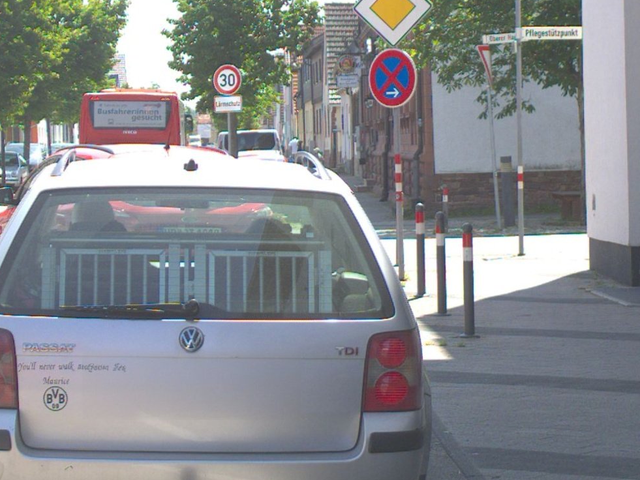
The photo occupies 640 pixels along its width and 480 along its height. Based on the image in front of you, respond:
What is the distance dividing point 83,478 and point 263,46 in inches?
1485

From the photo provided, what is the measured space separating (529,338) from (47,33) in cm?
5264

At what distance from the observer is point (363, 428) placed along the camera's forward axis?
23.7ft

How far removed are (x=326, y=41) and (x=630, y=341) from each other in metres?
30.2

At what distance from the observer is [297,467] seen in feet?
23.4

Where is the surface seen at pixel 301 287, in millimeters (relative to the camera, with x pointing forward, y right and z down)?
(7691, -66, 162)

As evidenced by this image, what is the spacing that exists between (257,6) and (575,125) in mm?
6800

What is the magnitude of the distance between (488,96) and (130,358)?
38026 mm

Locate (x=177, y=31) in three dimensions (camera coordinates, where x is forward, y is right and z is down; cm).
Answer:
(4557, -291, -424)

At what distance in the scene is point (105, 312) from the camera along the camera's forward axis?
7.23 m

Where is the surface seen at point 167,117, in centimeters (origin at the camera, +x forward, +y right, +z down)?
(5456, -372, -299)

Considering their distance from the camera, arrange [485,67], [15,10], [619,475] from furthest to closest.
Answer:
[15,10] > [485,67] > [619,475]

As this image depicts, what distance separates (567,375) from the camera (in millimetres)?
14192

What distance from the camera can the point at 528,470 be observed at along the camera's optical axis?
1033cm

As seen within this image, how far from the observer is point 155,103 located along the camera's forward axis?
179 feet

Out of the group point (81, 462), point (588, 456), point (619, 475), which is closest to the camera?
point (81, 462)

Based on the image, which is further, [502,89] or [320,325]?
[502,89]

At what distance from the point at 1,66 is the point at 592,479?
57.7 meters

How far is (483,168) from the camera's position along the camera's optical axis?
147 ft

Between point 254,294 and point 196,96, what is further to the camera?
point 196,96

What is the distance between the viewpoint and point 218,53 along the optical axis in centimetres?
4493

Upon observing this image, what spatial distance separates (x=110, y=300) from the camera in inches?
291

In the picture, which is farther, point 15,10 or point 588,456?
point 15,10
